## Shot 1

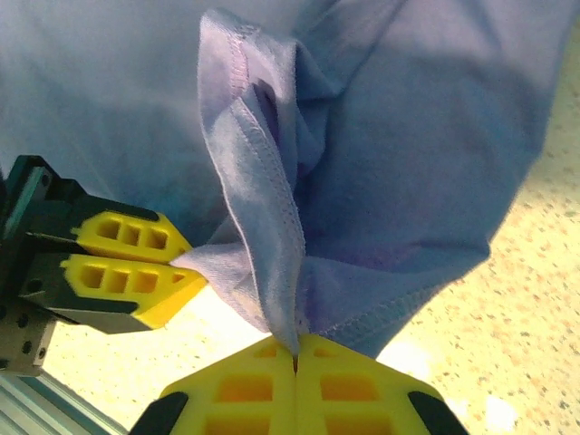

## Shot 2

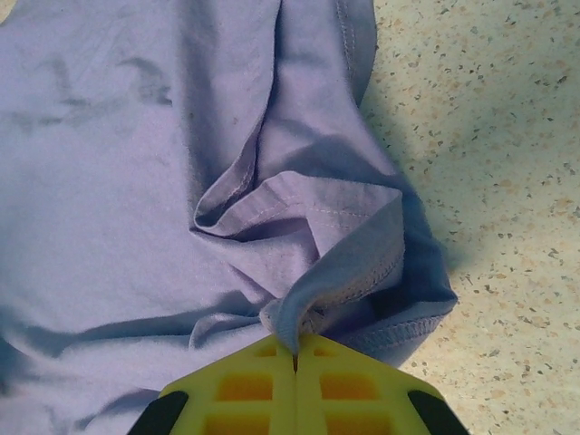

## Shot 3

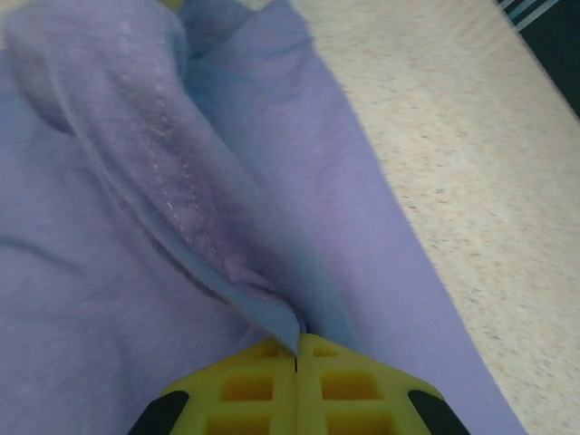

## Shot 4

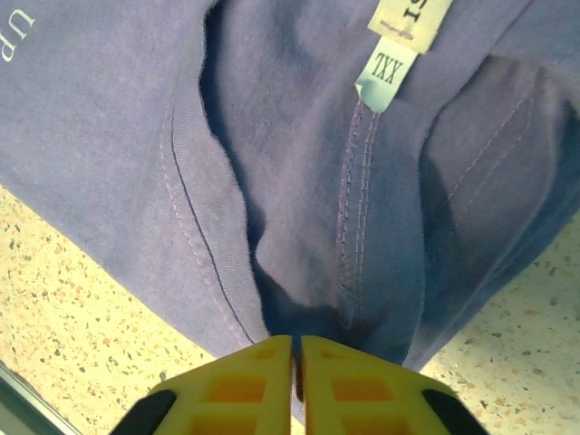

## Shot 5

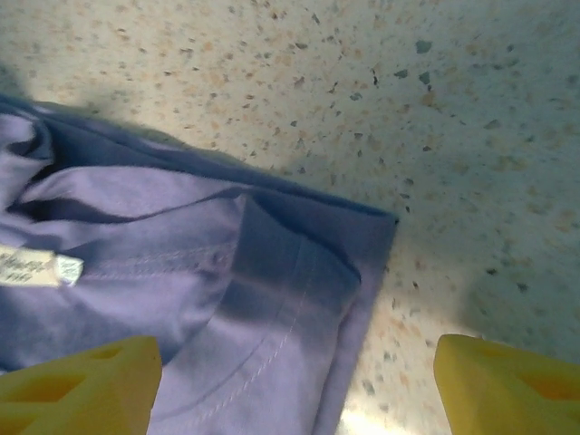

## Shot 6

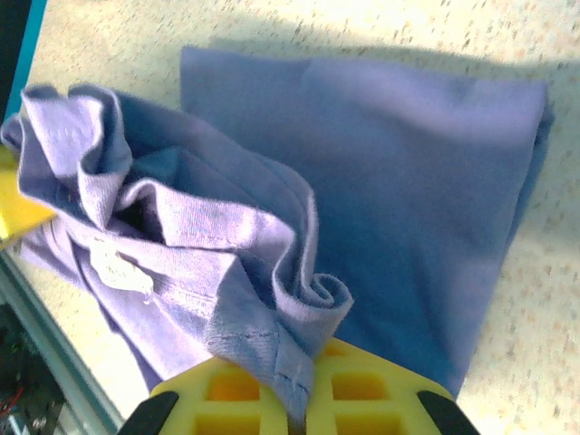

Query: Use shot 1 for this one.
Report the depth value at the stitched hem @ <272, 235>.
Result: I'd say 9.5 centimetres.
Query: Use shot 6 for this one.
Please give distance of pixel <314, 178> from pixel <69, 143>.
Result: 12.6 centimetres
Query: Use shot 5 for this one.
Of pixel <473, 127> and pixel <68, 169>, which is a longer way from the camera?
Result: The more distant is pixel <68, 169>.
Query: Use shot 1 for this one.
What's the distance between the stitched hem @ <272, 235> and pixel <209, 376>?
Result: It's about 3.9 centimetres.
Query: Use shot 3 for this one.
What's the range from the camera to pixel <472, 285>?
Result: Depth: 25.6 centimetres.
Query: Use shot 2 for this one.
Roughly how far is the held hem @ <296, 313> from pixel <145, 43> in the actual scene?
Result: Around 26.6 centimetres, point to point.
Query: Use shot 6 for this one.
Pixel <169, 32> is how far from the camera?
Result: It's roughly 32.3 centimetres from the lens.
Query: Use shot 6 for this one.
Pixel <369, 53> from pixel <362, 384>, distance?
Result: Roughly 19.5 centimetres.
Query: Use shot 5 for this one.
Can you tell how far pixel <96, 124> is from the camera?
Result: About 14.9 centimetres.
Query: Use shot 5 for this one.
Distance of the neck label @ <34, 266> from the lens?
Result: I'd estimate 13.2 centimetres.
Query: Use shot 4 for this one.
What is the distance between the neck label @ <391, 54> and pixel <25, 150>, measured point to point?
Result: roughly 13.6 centimetres
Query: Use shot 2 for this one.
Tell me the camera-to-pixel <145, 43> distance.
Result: 26.7 centimetres or so.
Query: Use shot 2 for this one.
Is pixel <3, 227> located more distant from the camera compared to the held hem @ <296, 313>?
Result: Yep.
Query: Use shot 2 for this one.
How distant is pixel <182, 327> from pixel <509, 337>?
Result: Best guess: 18.9 centimetres.
